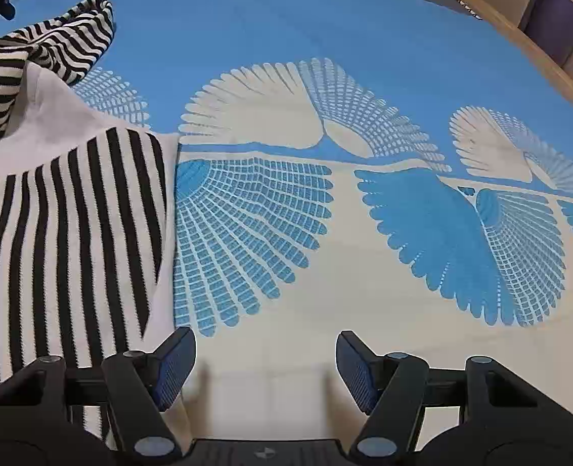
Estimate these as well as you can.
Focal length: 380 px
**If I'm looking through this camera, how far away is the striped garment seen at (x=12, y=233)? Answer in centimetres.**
20.5 centimeters

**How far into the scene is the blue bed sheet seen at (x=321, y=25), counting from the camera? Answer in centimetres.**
51.0 centimeters

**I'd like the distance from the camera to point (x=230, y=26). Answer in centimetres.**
45.2 centimeters

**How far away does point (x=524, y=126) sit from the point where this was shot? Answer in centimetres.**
48.7 centimeters

